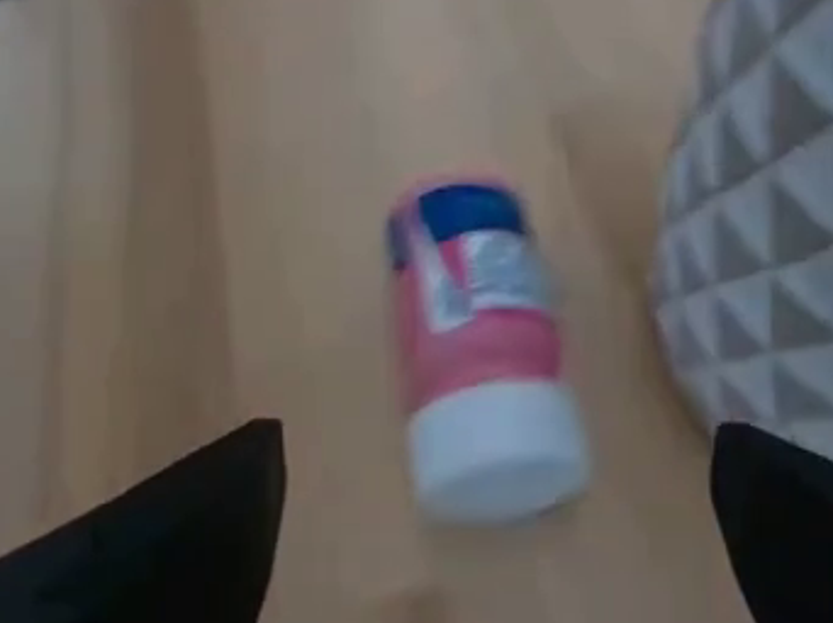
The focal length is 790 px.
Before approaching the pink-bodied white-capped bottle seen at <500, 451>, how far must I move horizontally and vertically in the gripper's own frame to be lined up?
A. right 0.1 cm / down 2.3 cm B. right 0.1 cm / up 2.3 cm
A.
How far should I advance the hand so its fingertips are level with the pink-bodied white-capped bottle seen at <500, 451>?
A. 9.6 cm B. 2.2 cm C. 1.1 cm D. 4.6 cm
D.
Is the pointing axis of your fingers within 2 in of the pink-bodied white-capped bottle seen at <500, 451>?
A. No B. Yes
B.
